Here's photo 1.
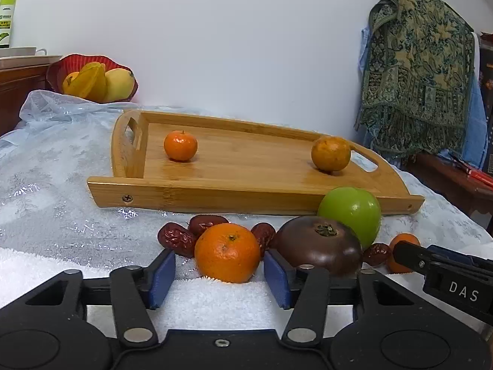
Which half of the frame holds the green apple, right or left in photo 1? Right
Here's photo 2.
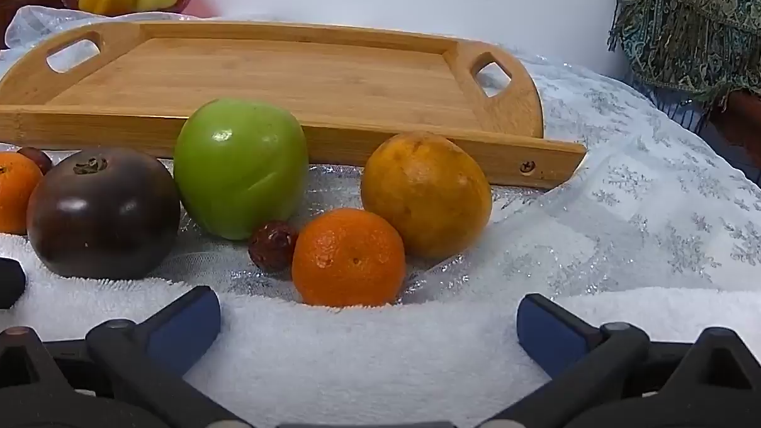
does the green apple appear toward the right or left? Left
